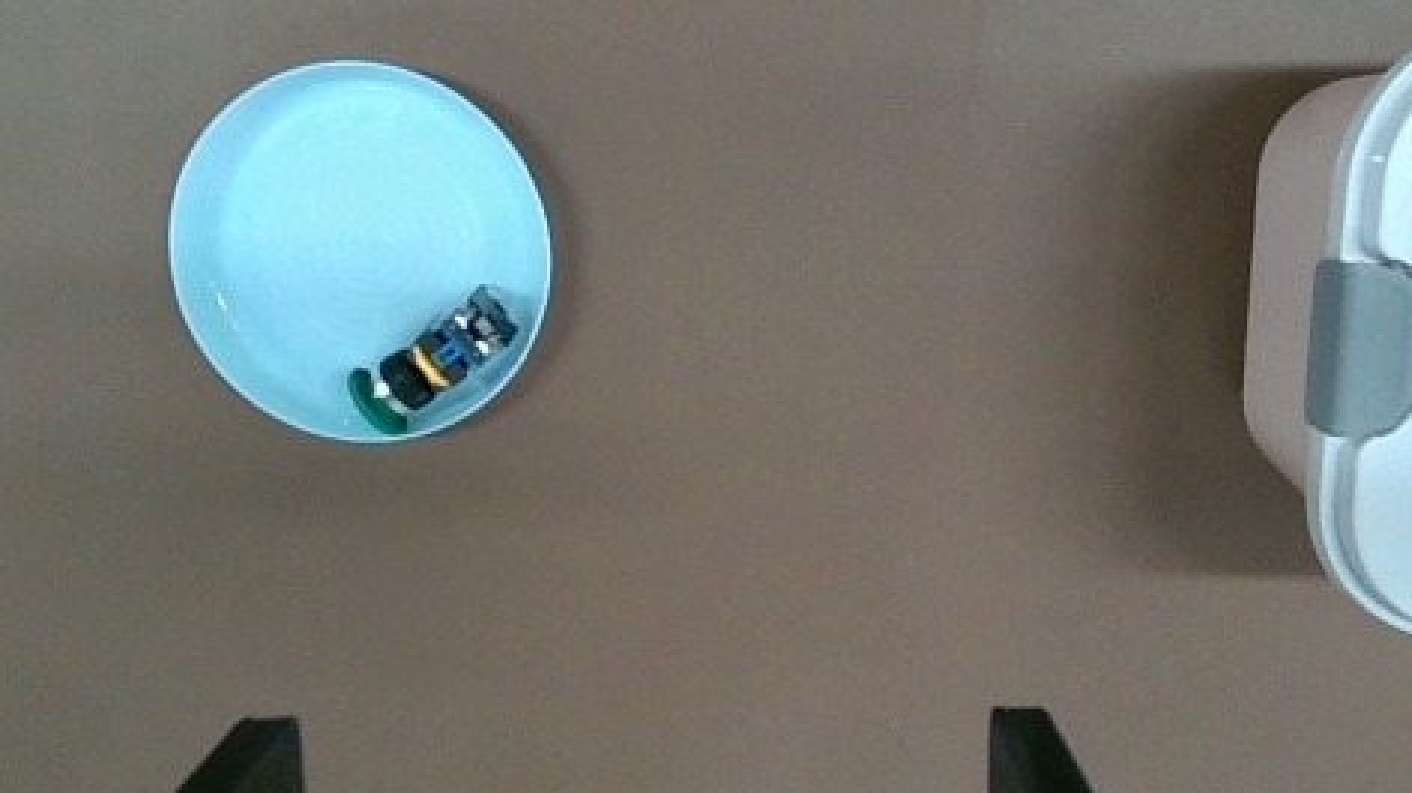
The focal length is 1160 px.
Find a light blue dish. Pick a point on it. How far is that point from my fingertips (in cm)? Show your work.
Where the fingertips would meet: pixel (655, 732), depth ~ 16.4 cm
Light blue dish: pixel (348, 198), depth ~ 56.3 cm
Ahead = object depth - fingertip depth = 56.3 - 16.4 = 39.9 cm
Right of the fingertips ~ -17.4 cm
Down from the fingertips ~ -10.8 cm
Distance = sqrt(ahead**2 + right**2 + down**2) = sqrt(39.9**2 + (-17.4)**2 + (-10.8)**2) = 44.8 cm
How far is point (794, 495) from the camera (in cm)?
58.8
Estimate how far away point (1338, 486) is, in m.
0.431
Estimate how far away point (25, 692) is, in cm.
61.5
